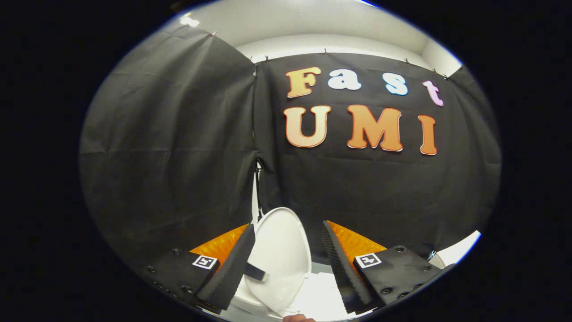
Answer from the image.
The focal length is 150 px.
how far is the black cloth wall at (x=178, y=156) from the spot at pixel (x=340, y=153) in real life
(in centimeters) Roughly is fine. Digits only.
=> 93
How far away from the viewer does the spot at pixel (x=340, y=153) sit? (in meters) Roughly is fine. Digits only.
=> 0.91
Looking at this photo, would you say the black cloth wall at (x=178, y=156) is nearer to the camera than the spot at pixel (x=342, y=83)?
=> yep
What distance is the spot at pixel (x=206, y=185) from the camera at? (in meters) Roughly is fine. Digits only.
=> 0.72
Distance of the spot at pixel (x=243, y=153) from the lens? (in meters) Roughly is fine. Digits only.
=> 1.04
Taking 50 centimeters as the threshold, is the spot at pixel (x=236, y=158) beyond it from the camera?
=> yep
